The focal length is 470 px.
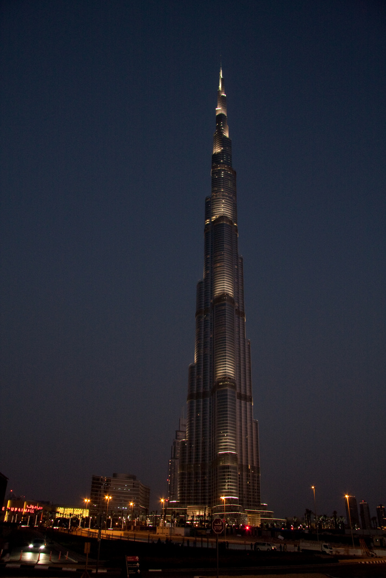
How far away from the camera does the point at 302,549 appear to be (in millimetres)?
75438

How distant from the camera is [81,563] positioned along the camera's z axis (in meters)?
48.3

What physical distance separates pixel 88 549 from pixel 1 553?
2605 cm

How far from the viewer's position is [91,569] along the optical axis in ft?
139

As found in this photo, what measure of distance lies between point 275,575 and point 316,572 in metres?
6.34

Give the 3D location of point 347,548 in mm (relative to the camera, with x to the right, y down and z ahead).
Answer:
(25743, 43383, 78875)

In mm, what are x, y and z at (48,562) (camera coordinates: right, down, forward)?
(-14485, 27438, 47344)

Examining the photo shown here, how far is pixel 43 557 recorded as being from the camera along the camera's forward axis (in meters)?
52.3

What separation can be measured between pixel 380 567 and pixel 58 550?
135 feet

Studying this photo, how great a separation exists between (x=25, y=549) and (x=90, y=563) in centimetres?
2009

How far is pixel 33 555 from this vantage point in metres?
54.5

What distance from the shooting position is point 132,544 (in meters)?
61.7

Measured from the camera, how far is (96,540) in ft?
229

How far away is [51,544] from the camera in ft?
241

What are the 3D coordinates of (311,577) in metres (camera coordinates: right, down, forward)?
(10.03, 24.54, 40.06)

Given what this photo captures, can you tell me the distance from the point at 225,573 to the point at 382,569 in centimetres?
1910

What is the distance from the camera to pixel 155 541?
78125 millimetres

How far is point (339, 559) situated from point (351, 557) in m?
5.42
